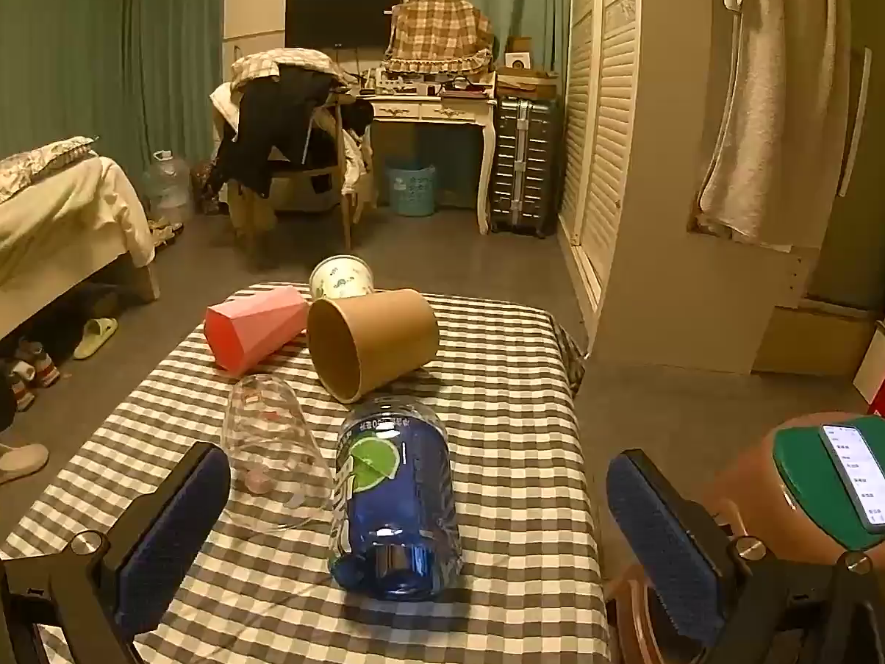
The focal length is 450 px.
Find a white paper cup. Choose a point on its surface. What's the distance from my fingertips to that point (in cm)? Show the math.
Where the fingertips would meet: pixel (422, 442), depth ≈ 12.9 cm
White paper cup: pixel (340, 276), depth ≈ 45.3 cm
Ahead = object depth − fingertip depth = 45.3 − 12.9 = 32.4 cm
Right of the fingertips ≈ -8.0 cm
Down from the fingertips ≈ -7.8 cm
Total distance = √(ahead² + right² + down²) = √(32.4² + (-8.0)² + (-7.8)²) = 34.3 cm
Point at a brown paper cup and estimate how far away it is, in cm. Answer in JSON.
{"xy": [369, 339], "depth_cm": 34.4}
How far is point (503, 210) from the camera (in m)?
2.301
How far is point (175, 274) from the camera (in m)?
1.832
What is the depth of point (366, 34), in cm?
230.2
